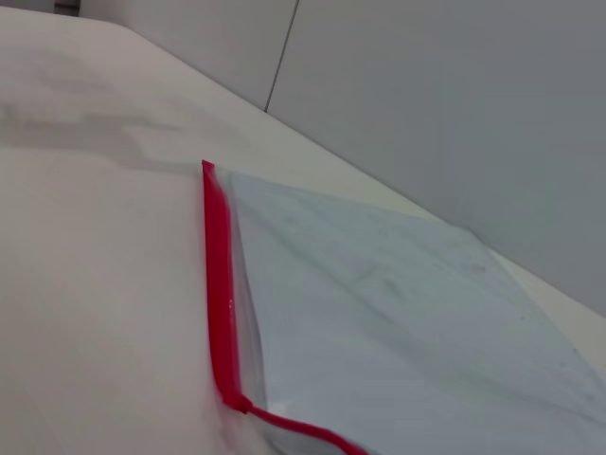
(1) How much more depth does pixel (162,31) have than pixel (263,258)?
1: 94.5 centimetres 2: 61.0 centimetres 3: 39.4 centimetres
Solution: 3
(2) For this image, determine the depth of the bag at (408,314).
1: 67.6 centimetres 2: 33.0 centimetres
Solution: 2
(3) Let me know whether pixel (348,412) is farther from the camera than 10 centimetres.
1: No 2: Yes
Solution: 2
(4) how much farther is pixel (117,29) compared to the zipper at (219,284)
1: 44.3 centimetres 2: 93.8 centimetres 3: 198.5 centimetres
Solution: 1
(5) Give the depth of pixel (361,332) relative to the camera.
1: 29.8 centimetres 2: 12.8 centimetres 3: 45.5 centimetres 4: 19.5 centimetres
Solution: 1
